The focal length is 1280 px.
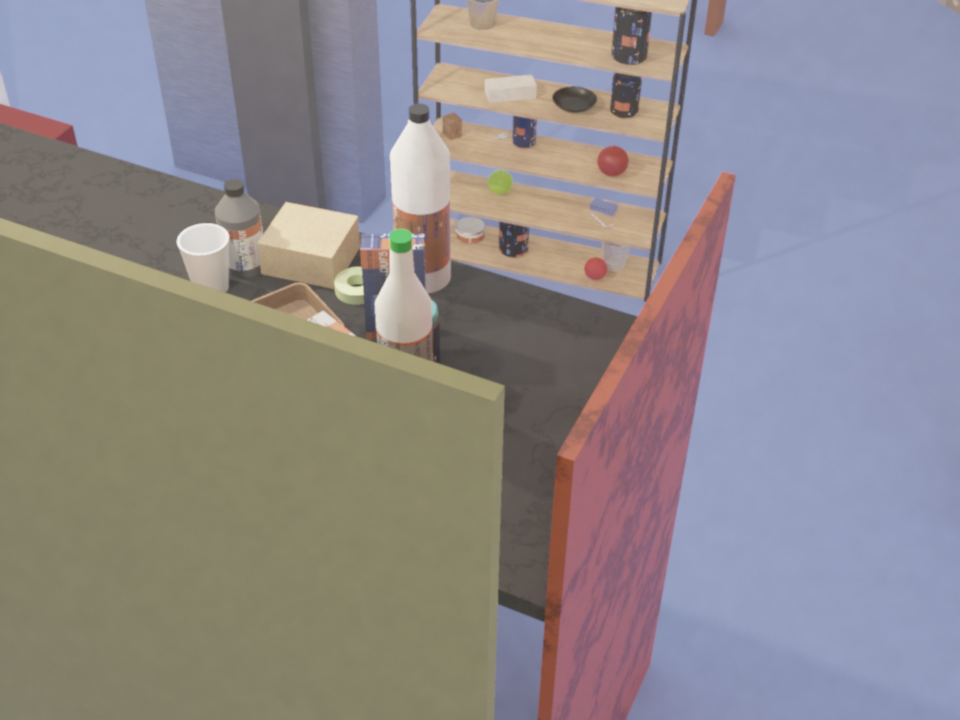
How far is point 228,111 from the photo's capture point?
141.54 inches

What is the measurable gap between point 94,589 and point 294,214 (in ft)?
2.419

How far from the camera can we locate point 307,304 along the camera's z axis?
2.003m

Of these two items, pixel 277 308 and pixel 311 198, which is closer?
pixel 277 308

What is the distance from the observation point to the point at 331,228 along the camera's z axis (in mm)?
2047

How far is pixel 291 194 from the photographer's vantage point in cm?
363.6

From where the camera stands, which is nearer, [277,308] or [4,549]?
[4,549]

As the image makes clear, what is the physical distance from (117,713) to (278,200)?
210.8 cm

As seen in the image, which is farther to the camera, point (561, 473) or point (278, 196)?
point (278, 196)

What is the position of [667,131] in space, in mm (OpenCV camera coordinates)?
(446, -543, 3043)

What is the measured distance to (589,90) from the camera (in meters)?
3.183

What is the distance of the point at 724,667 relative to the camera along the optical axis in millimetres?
2576

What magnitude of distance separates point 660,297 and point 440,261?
1.692ft

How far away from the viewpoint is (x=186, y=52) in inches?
138.71

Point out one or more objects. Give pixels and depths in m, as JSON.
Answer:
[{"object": "bottle", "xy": [424, 192], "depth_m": 1.898}]

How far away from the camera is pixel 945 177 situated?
3.843m

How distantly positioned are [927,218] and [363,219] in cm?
162.3

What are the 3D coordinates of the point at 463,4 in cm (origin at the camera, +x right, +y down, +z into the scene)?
(-5.9, -128.0, 461.0)
